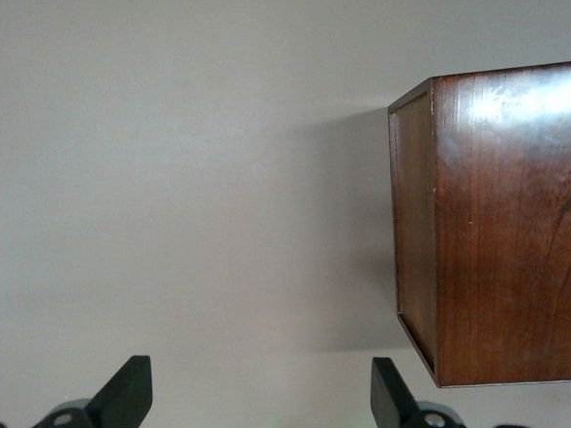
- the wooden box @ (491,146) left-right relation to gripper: right
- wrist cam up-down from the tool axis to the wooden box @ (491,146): up: 13.3 cm
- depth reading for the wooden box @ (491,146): 37.8 cm
